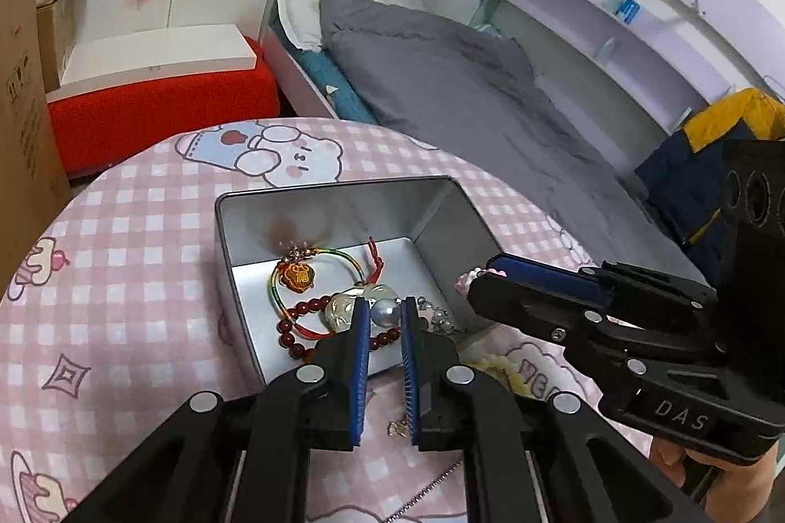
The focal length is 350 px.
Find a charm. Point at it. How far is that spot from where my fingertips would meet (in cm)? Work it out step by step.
Where the fingertips would meet: pixel (384, 312), depth ≈ 13.1 cm
Charm: pixel (296, 276), depth ≈ 19.4 cm
Forward = object depth - fingertip depth = 19.4 - 13.1 = 6.3 cm
Right of the fingertips ≈ -5.0 cm
Down from the fingertips ≈ -0.3 cm
Distance = √(forward² + right² + down²) = √(6.3² + (-5.0)² + (-0.3)²) = 8.0 cm
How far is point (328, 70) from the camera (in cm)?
94.8
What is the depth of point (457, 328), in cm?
22.0
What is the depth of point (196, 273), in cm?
17.9
